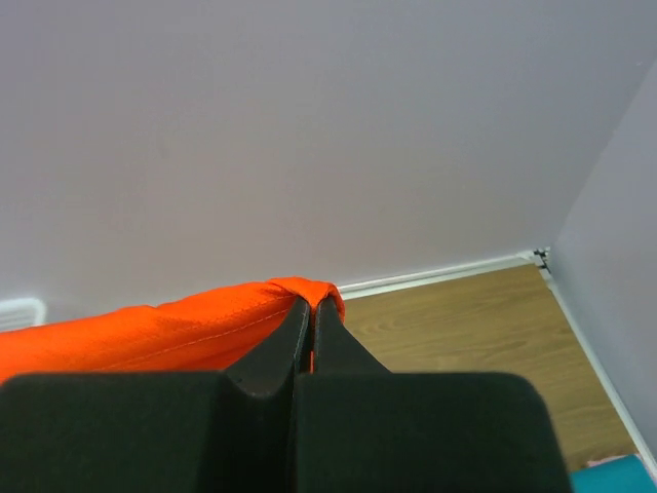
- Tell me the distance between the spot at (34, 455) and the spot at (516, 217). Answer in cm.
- 66.5cm
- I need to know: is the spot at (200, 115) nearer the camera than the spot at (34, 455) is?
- no
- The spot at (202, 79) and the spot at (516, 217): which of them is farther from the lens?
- the spot at (516, 217)
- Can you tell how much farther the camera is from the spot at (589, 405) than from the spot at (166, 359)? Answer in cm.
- 39.6cm
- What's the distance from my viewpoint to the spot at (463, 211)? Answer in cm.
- 58.6cm
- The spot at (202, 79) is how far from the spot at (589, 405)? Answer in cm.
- 62.3cm
